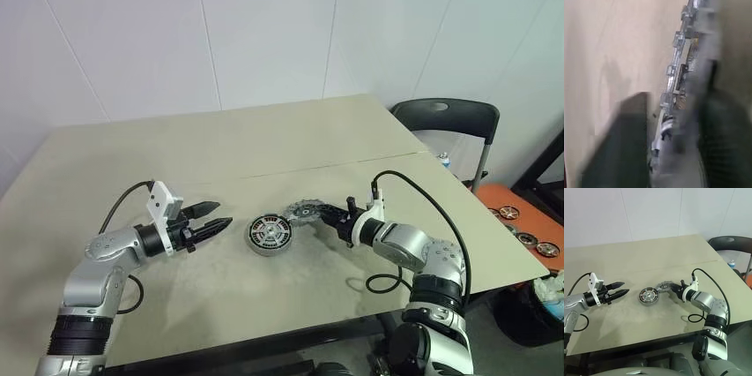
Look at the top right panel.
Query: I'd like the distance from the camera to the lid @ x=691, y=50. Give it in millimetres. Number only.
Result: 88
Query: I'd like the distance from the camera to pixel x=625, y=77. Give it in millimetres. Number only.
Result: 255
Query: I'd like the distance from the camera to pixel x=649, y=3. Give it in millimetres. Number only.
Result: 198
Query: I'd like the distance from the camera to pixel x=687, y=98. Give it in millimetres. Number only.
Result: 86
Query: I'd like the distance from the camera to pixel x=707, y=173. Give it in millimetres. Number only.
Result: 76
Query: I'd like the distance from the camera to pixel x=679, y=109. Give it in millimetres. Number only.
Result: 86
